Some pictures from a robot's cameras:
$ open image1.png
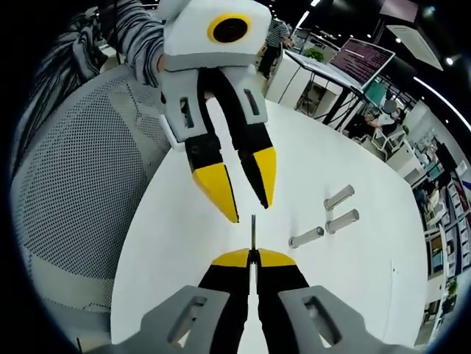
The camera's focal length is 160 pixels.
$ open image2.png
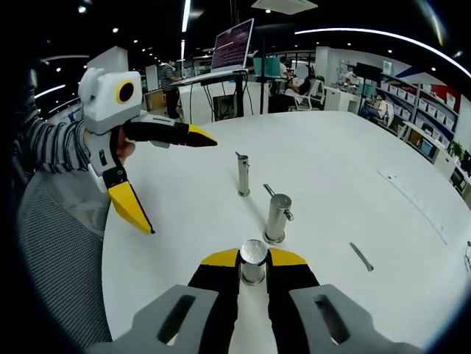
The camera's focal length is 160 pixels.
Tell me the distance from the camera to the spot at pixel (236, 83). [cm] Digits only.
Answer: 67.9
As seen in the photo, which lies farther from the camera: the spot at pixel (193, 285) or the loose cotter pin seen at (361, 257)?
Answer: loose cotter pin seen at (361, 257)
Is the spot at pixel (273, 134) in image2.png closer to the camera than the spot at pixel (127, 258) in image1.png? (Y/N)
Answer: N.
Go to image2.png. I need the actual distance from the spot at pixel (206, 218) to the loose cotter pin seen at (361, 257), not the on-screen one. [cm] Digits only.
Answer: 21.5
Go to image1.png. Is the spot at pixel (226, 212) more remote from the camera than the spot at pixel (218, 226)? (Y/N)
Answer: N.
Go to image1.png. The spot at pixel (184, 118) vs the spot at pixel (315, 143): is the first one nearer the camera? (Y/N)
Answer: Y.
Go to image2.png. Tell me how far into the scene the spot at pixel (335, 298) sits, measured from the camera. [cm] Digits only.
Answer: 4.3
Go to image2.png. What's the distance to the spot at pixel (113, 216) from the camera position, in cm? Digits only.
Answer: 19.4
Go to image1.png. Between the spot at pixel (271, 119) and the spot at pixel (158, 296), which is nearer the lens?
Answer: spot at pixel (158, 296)
